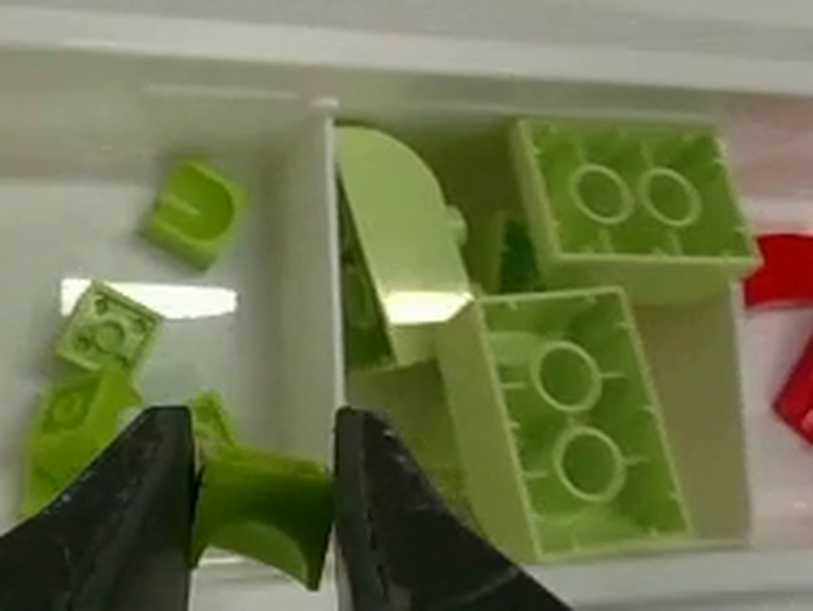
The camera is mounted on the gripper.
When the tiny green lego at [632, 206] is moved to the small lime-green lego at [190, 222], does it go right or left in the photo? Left.
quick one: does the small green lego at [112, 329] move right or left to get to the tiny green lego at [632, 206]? Right.
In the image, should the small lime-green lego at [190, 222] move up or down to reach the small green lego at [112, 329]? Down.
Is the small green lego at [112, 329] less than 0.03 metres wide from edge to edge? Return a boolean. True
